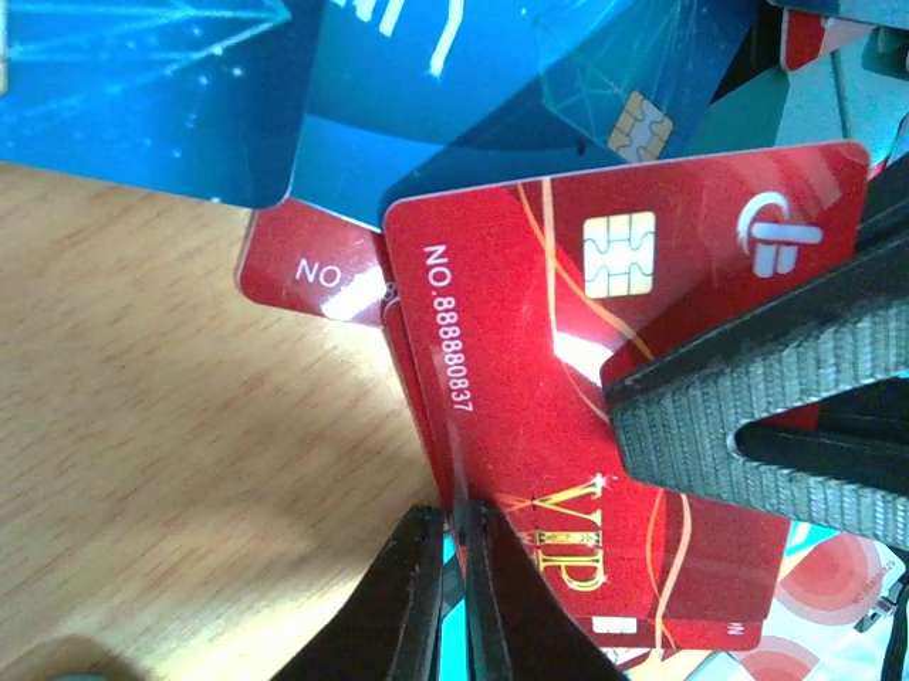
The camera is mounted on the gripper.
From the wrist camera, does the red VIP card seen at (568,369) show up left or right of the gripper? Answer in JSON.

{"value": "right"}

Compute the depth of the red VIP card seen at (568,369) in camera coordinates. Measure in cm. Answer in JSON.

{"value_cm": 7.7}

